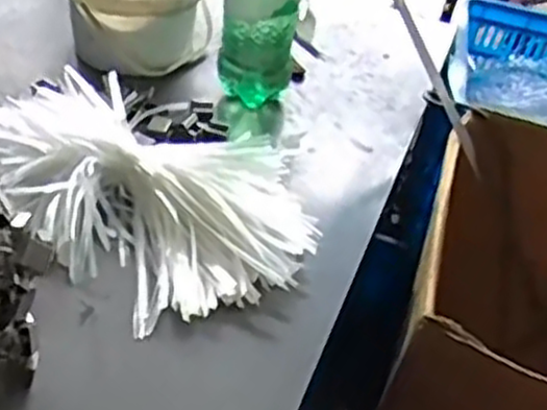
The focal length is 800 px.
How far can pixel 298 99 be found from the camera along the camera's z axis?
3.912 ft

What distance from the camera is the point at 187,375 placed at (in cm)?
76.2

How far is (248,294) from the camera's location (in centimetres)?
84.2

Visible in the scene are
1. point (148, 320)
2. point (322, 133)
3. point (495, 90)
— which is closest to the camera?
point (148, 320)

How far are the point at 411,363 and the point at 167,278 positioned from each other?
28.2cm

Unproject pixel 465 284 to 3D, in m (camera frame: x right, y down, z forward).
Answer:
(0.311, 0.129, 1.320)

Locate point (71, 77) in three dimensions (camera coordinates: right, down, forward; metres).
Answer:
(-0.262, -0.165, 1.029)

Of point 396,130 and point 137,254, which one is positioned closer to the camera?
point 137,254

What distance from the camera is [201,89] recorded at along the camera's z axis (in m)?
1.241

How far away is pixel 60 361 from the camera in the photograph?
75.4 centimetres

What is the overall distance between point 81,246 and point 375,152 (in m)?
0.457

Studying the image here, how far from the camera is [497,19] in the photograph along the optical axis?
5.498 feet

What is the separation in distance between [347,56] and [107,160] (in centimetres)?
55.1

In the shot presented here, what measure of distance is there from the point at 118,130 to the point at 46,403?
1.213ft

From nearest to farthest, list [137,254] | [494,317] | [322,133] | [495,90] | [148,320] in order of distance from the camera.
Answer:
[148,320], [137,254], [322,133], [494,317], [495,90]

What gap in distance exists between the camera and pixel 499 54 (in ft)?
5.533

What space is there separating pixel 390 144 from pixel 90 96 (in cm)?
42.7

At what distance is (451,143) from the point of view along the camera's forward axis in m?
1.154

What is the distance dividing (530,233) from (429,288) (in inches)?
17.64

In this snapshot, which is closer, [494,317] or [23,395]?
[23,395]

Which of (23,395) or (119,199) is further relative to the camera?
(119,199)

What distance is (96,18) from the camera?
1144 mm

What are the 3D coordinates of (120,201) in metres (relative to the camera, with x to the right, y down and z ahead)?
(-0.182, -0.004, 0.948)
